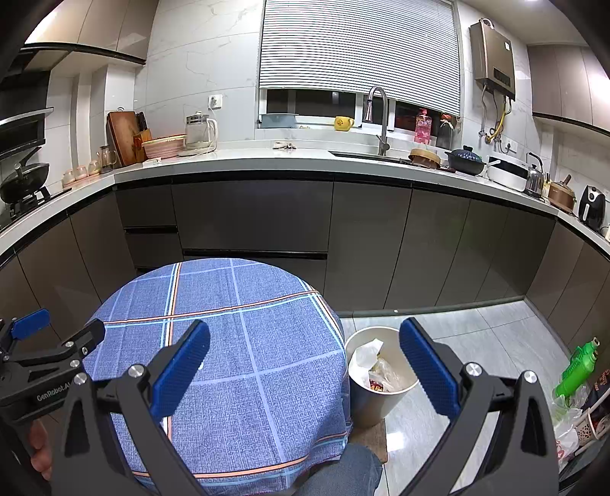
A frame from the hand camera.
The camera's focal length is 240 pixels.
From the lens, the spot at pixel <184, 202> is about 0.878 meters away.
From the lens, the blue checked cloth at pixel <228, 343> is about 0.372 meters away.
From the lens, the cream bin at pixel <376, 404> is about 0.412 meters away.
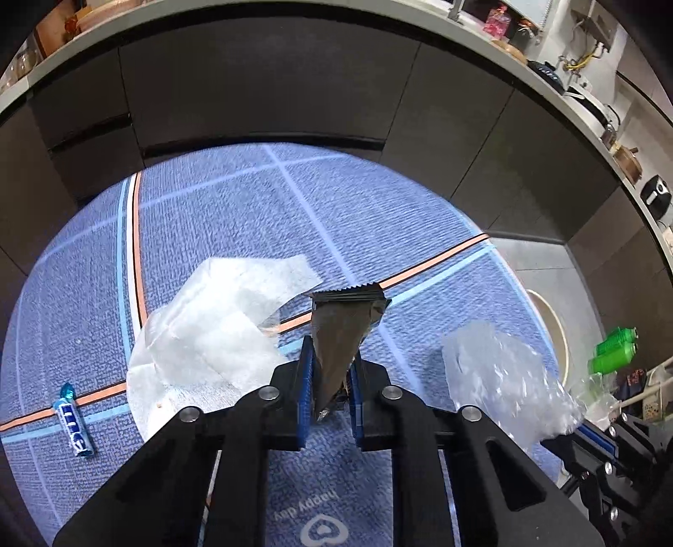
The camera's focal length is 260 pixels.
From the lens, the crumpled white paper napkin at pixel <215, 333> is about 0.126 meters away.
From the lens, the dark foil snack wrapper at pixel <343, 333> is about 0.102 meters away.
From the lens, the blue woven cloth at pixel <236, 219> is about 0.192 meters away.
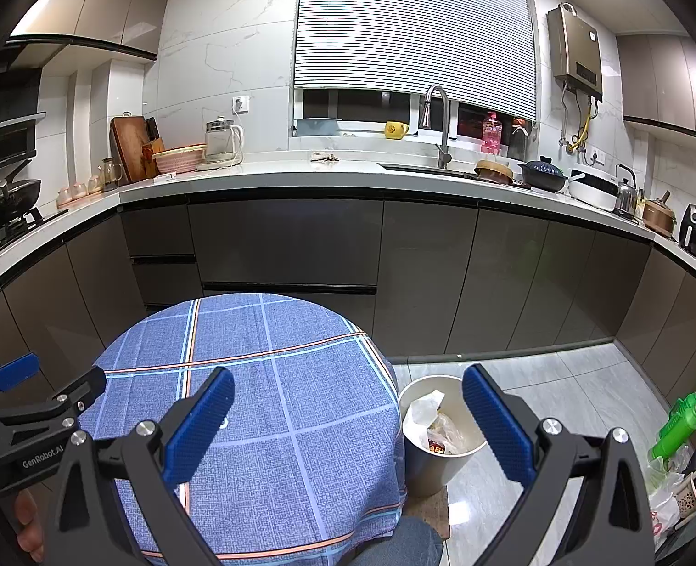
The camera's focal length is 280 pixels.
From the lens, the white bin at pixel <422, 468> is about 0.415 meters away.
From the lens, the spot at pixel <429, 480> is about 0.438 meters away.
From the lens, the trash at pixel <434, 425> is about 0.527 meters away.
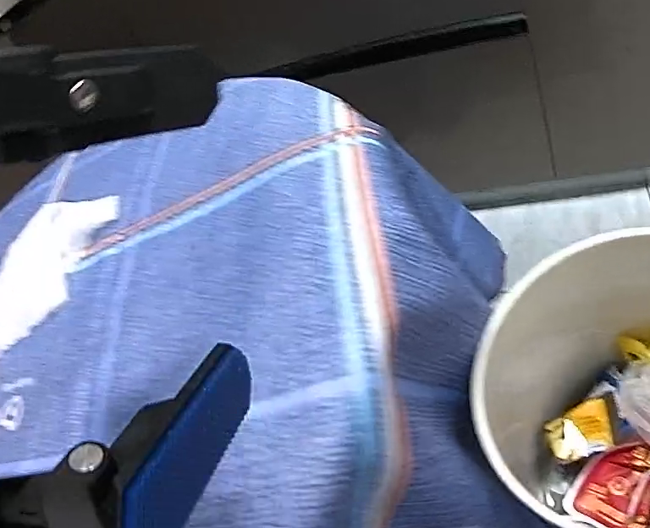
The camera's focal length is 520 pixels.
From the lens, the red packet at pixel <618, 491> is about 0.297 meters away.
From the lens, the crumpled white tissue at pixel <38, 262> is about 0.363 meters away.
From the lens, the white round trash bin at pixel <529, 313> is about 0.308 meters away.
